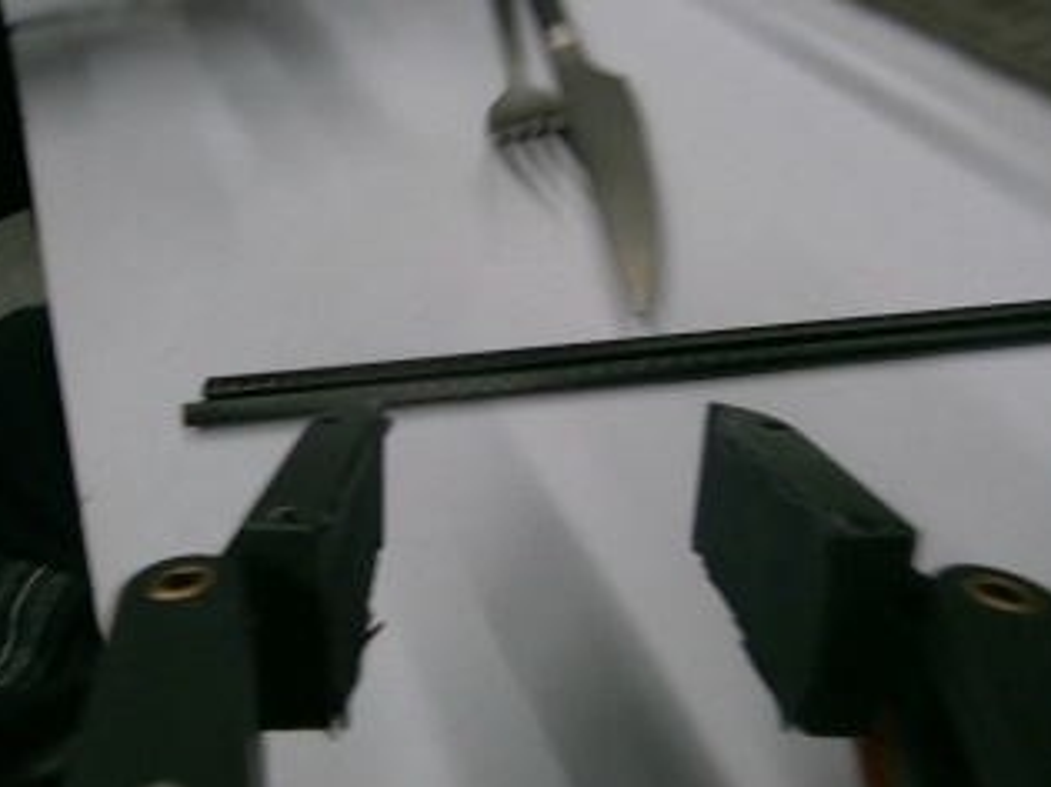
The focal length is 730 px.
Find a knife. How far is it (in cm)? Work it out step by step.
Position in the image: (602, 108)
Endpoints: (583, 159), (643, 139)
Apparent size = sqrt((643 - 583)^2 + (159 - 139)^2) = 63 px
Physical size: about 1.7 cm
Depth = focal length * physical size / apparent size = 730 * 1.7 / 63 = 19.7 cm
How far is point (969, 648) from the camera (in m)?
0.059
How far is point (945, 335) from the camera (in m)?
0.150
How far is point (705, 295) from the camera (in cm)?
17.1
